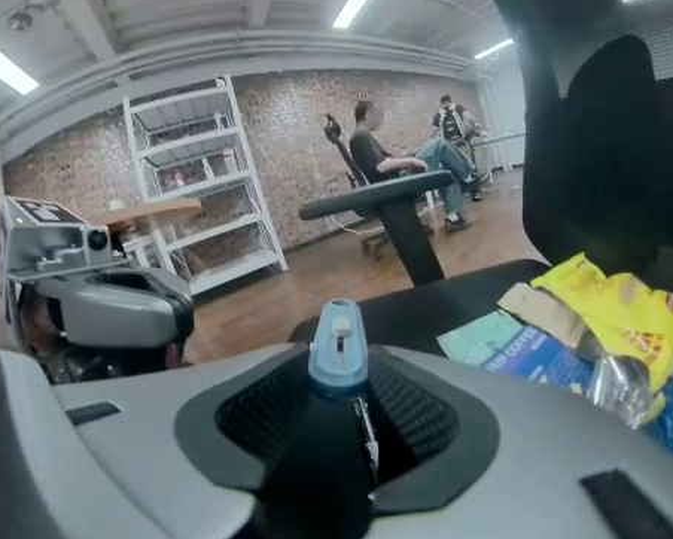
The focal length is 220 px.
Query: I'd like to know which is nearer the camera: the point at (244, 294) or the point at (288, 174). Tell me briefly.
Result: the point at (244, 294)
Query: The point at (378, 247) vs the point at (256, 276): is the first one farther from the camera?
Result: no
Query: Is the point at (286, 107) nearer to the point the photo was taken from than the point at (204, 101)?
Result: no
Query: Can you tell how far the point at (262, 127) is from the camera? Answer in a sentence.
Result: I'd say 222 cm.
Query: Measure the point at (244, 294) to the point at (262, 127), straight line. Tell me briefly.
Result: 190 cm or so.
